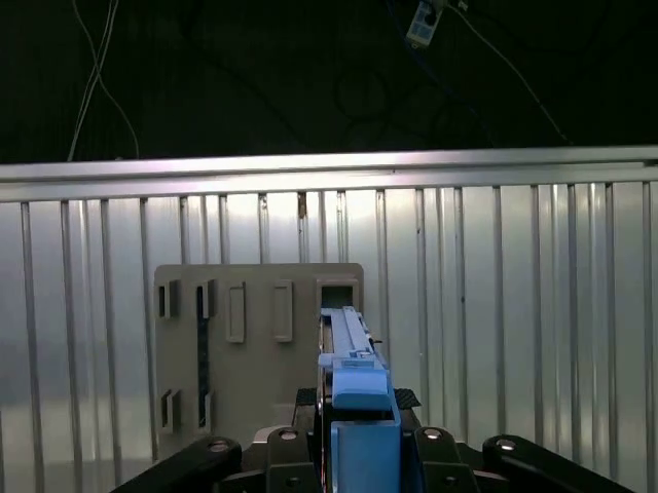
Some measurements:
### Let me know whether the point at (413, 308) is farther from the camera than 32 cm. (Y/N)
Y

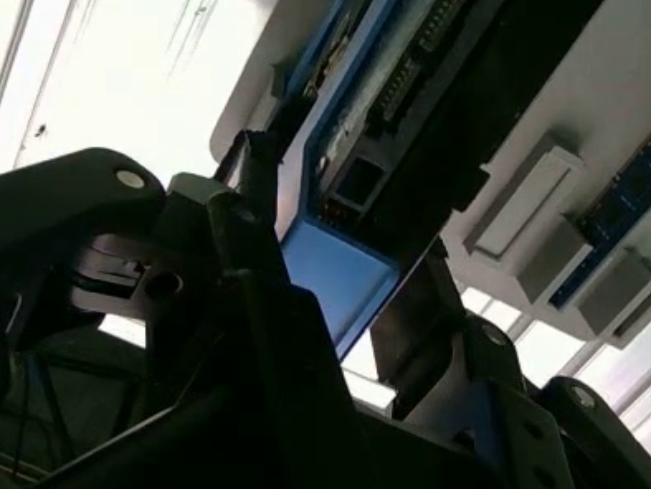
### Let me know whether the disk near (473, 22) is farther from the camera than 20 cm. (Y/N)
N

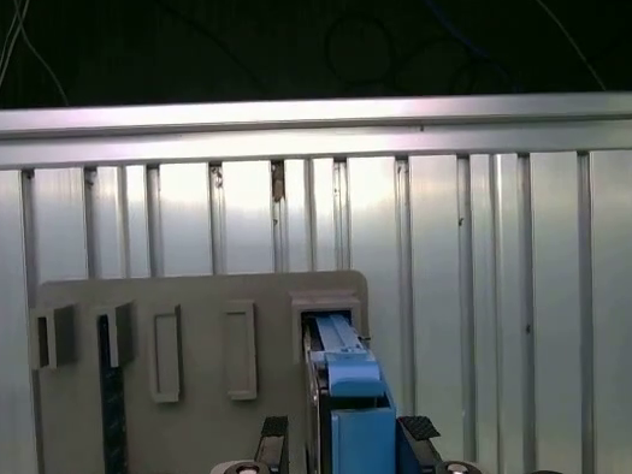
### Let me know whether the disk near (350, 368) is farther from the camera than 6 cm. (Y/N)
Y

